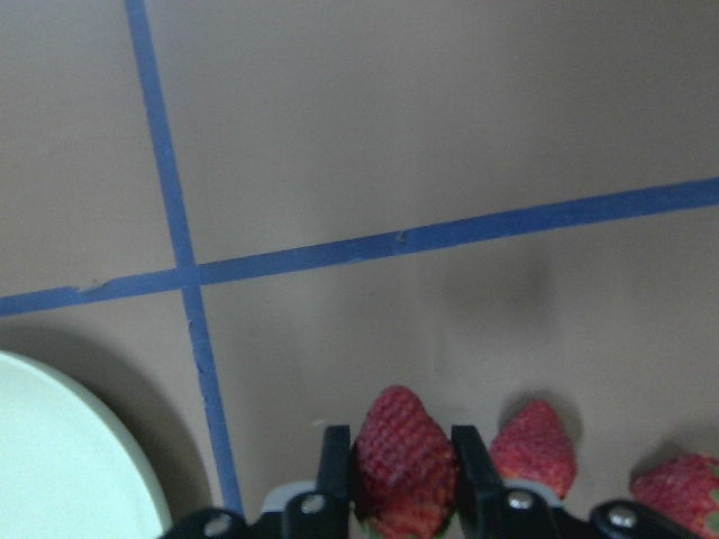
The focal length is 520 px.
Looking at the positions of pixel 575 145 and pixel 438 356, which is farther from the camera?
pixel 438 356

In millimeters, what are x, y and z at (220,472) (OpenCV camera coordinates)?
(-65, 93, 241)

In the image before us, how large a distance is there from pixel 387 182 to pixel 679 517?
0.515 feet

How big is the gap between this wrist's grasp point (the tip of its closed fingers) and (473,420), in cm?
6.2

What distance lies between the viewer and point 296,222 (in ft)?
0.724

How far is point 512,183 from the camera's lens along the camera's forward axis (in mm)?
199

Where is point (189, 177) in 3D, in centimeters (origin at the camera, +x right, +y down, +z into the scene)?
(-7.6, -4.1, 23.0)

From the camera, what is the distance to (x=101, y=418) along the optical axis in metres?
0.224

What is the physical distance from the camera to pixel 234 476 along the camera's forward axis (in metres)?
0.240

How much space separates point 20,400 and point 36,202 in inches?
3.87

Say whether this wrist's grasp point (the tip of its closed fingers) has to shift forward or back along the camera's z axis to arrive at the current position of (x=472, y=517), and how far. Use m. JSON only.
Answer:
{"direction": "back", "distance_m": 0.036}

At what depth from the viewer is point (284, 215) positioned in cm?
22.1

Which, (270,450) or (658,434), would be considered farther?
(270,450)

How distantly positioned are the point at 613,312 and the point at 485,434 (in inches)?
2.73

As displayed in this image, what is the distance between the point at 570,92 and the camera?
7.53 inches

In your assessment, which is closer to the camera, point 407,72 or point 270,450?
point 407,72

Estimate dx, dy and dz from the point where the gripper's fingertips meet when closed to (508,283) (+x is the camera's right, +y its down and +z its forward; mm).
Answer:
(45, -53, 43)

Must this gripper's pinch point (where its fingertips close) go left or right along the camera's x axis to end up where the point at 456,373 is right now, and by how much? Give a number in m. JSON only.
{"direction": "right", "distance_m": 0.026}

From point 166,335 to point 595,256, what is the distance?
18.6 centimetres

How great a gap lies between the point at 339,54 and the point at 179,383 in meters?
0.162

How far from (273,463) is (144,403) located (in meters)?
0.069

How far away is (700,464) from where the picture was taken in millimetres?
180

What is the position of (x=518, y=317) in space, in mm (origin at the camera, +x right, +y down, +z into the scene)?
(61, 18, 204)

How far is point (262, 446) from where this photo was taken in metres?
0.235

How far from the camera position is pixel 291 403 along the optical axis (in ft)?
0.754
